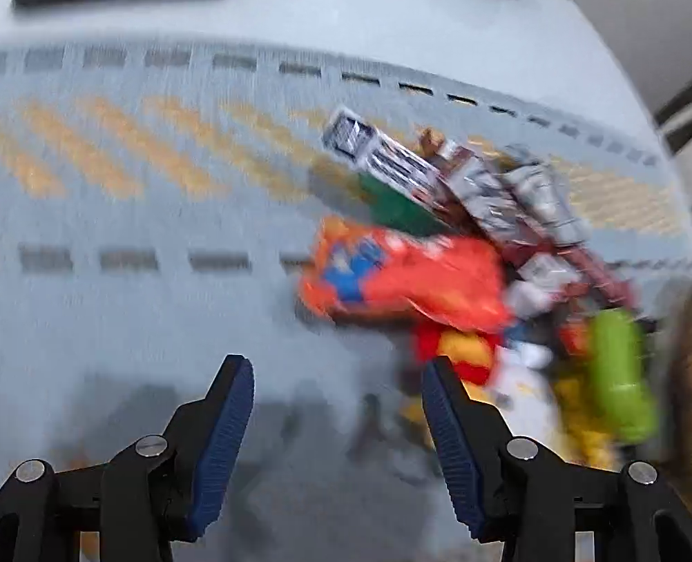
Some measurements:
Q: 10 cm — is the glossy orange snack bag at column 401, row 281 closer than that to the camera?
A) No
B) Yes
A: A)
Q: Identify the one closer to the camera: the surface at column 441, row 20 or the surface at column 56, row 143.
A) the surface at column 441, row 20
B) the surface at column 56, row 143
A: B)
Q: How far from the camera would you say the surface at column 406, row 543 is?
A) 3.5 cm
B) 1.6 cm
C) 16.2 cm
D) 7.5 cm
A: C)
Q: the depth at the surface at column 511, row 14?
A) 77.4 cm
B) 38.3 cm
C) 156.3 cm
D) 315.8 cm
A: B)
